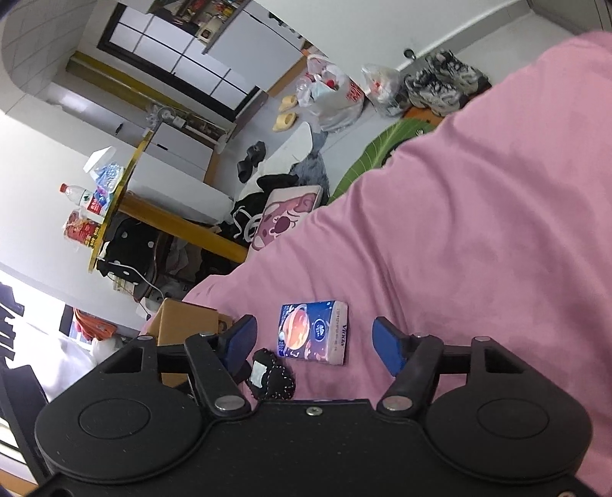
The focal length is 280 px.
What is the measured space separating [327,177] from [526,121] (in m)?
1.025

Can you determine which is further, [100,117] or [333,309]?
[100,117]

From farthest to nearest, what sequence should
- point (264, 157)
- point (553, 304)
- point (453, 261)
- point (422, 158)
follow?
1. point (264, 157)
2. point (422, 158)
3. point (453, 261)
4. point (553, 304)

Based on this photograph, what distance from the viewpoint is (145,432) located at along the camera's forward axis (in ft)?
0.134

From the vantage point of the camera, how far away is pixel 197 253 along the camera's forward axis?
1.545 m

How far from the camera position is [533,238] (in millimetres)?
124

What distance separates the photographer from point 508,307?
130mm

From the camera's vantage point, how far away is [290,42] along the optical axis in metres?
1.740

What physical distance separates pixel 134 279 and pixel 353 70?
1.463 m

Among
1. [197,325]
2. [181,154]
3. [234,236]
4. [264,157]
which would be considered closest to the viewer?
[197,325]

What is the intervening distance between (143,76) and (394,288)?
3247mm

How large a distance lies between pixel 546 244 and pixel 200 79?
3.114 meters

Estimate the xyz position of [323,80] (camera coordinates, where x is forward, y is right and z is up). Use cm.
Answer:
(100.0, 3.9, 69.7)

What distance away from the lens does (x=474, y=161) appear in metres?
0.168

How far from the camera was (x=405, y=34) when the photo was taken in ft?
2.642

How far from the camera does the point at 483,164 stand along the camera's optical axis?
0.160 metres

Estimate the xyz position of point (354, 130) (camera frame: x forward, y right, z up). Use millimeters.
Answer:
(1125, 171, 518)

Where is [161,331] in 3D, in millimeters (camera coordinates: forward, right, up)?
(283, -174, -89)

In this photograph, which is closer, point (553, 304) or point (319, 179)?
point (553, 304)

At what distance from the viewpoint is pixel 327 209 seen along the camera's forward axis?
0.291 meters

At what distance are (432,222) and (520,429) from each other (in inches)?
6.68

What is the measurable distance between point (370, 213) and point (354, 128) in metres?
1.015

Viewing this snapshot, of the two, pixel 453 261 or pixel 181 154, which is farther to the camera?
pixel 181 154
